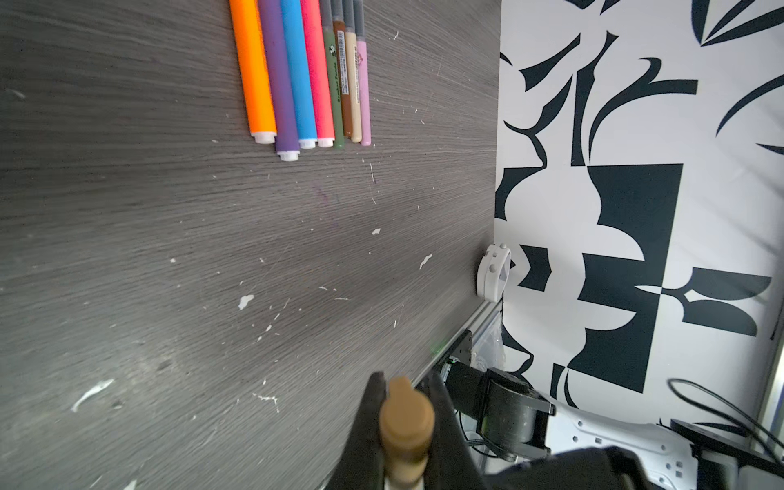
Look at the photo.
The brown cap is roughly 14 mm across.
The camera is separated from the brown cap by 69 mm.
